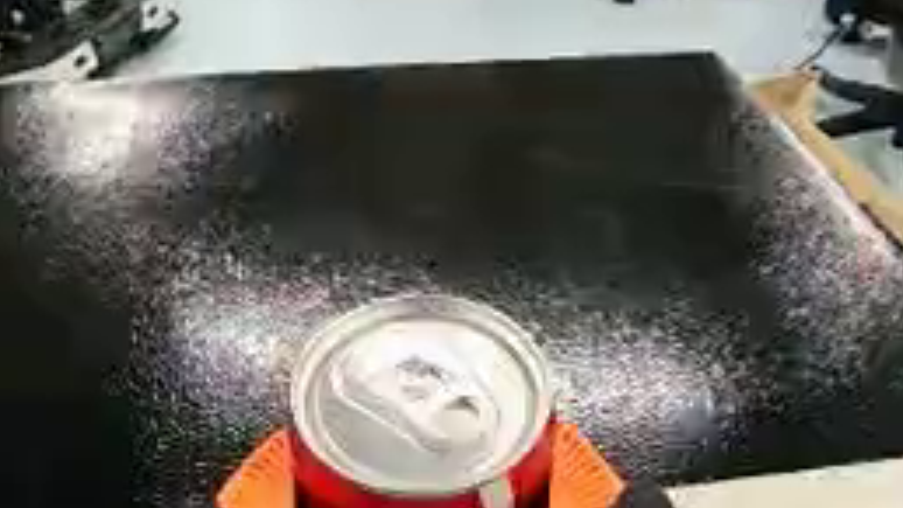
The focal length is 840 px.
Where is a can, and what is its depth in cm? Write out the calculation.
Location: (425, 390)
Edges: (302, 504), (540, 504)
Span in pixels = 540 - 302 = 238 px
Actual span ≈ 4.7 cm
Distance = focal length × actual span / span in pixels = 840 × 4.7 / 238 = 16.6 cm
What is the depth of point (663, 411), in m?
0.32
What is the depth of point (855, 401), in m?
0.33
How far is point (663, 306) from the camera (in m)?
0.37
